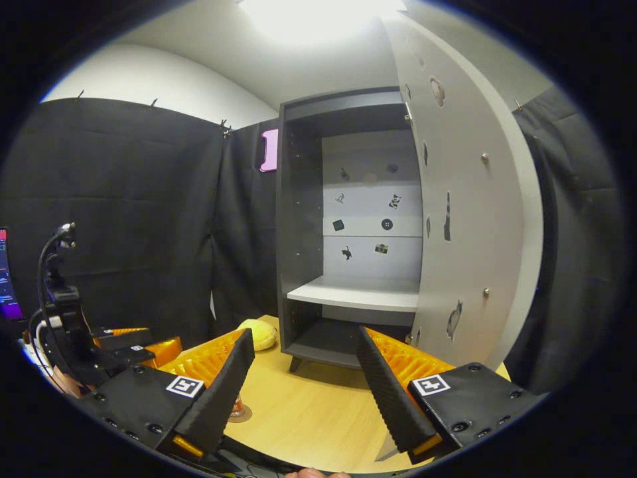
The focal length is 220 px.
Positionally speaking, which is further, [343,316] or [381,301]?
[343,316]

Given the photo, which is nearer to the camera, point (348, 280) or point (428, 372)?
point (428, 372)

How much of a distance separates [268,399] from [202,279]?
2.537 ft

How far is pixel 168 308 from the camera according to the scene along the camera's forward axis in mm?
948

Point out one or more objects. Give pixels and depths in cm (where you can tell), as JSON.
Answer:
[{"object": "door", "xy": [462, 218]}, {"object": "lit screen", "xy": [2, 271]}, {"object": "cabinet", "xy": [303, 233], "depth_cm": 66.5}]

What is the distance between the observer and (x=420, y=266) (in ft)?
2.305

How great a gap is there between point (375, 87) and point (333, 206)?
1.648ft

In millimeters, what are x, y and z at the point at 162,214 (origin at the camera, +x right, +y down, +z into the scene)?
(-887, -170, 972)

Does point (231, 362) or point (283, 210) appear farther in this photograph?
point (283, 210)

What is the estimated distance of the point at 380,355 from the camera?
3.96 inches

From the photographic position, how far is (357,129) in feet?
2.190

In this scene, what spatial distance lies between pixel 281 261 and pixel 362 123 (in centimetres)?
57.2

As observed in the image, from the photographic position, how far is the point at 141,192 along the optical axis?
2.782 ft

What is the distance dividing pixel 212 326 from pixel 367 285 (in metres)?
0.903

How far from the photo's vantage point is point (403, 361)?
0.091 meters

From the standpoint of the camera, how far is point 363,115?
537mm

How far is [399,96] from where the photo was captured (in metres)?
0.440

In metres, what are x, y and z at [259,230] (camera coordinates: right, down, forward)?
(-0.257, -0.045, 0.908)
